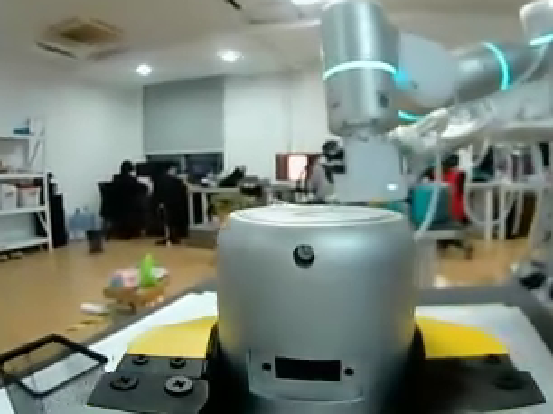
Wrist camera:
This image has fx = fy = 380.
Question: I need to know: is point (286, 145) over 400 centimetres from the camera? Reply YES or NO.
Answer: YES

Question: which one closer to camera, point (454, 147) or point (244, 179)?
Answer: point (454, 147)

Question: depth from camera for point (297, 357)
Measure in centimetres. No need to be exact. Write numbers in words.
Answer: eight centimetres

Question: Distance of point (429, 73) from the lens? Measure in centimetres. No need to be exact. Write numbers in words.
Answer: forty-nine centimetres

